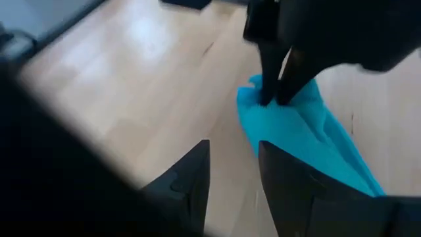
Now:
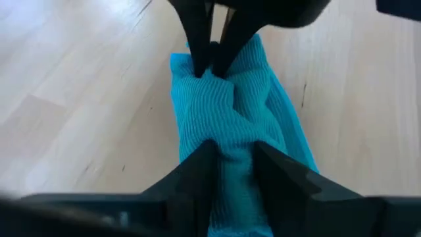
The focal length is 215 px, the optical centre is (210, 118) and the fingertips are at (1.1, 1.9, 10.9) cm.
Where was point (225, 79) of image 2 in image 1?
[288, 109]
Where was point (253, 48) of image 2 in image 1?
[310, 85]
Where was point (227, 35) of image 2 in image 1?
[293, 73]
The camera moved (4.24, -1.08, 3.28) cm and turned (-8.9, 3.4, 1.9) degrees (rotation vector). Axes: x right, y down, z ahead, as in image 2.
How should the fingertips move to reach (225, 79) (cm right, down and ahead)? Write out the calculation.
Same point in image 1: (288, 109)
Lens distortion: small
Without the rotation = (288, 109) rotated by (8.9, -3.4, -1.9) degrees = (274, 73)
Disparity in x = 274 - 225 = 49 px
Pixels from centre = 274 - 210 = 64 px
Depth = (focal length * move right - pixels from centre * move ahead) / disparity = (215 * 4.24 - 64 * 3.28) / 49 = (911.6 - 209.92) / 49 = 701.68 / 49 = 14.3 cm
Right of the camera = (x - centre x) * depth / focal length = (225 - 210) * 14.3 / 215 = 1.0 cm
Down from the camera = (y - centre y) * depth / focal length = (79 - 118) * 14.3 / 215 = -2.6 cm
Offset = (right, down, depth) - fingertips = (1.0, -2.6, 14.3) - (1.1, 1.9, 10.9) = (-0.1, -4.5, 3.4) cm
Would closing now pinch that exact spot? no
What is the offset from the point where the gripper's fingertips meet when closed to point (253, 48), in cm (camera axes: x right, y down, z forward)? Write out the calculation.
Same point in image 1: (310, 85)
Lens distortion: small
Without the rotation = (310, 85) rotated by (8.9, -3.4, -1.9) degrees = (297, 48)
Disparity in x = 297 - 253 = 44 px
Pixels from centre = 297 - 210 = 87 px
Depth = (focal length * move right - pixels from centre * move ahead) / disparity = (215 * 4.24 - 87 * 3.28) / 44 = (911.6 - 285.36) / 44 = 626.24 / 44 = 14.2 cm
Right of the camera = (x - centre x) * depth / focal length = (253 - 210) * 14.2 / 215 = 2.8 cm
Down from the camera = (y - centre y) * depth / focal length = (48 - 118) * 14.2 / 215 = -4.6 cm
Offset = (right, down, depth) - fingertips = (2.8, -4.6, 14.2) - (1.1, 1.9, 10.9) = (1.7, -6.5, 3.3) cm
Would closing now pinch that exact spot? no
